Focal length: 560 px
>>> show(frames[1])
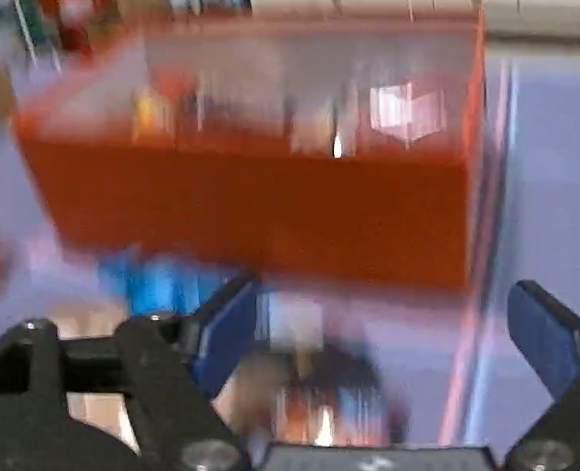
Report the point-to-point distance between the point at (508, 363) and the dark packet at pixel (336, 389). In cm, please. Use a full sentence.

The vector from the point at (508, 363) to the dark packet at pixel (336, 389) has a length of 8.5 cm.

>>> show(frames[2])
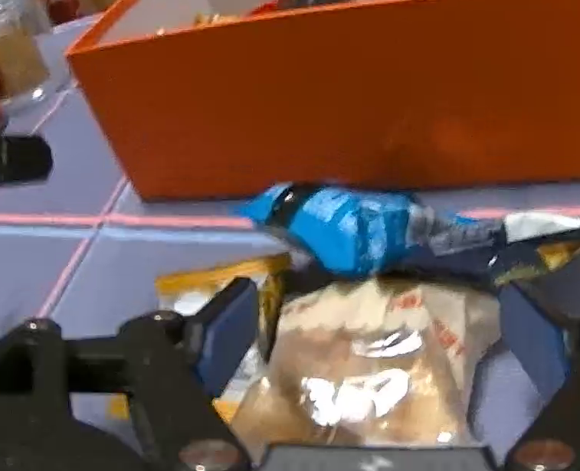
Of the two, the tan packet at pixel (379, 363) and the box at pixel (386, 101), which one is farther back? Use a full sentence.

Between the tan packet at pixel (379, 363) and the box at pixel (386, 101), the one lying at greater depth is the box.

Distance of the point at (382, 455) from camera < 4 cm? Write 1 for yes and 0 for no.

0

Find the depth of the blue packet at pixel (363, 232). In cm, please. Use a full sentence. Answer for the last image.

The depth of the blue packet at pixel (363, 232) is 19.7 cm.

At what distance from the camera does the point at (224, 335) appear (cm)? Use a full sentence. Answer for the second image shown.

The point at (224, 335) sits 11.4 cm from the camera.

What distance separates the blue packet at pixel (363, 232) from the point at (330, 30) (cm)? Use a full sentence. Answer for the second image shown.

The 3D distance between the blue packet at pixel (363, 232) and the point at (330, 30) comes to 8.4 cm.

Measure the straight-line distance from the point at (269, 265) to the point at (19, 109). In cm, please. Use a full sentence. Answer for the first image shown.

The vector from the point at (269, 265) to the point at (19, 109) has a length of 38.8 cm.

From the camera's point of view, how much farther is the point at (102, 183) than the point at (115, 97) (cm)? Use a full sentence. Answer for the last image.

The point at (102, 183) is farther from the camera than the point at (115, 97) by 8.5 cm.

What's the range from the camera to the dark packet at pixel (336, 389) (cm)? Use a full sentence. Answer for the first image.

In camera coordinates, the dark packet at pixel (336, 389) has a depth of 27.2 cm.

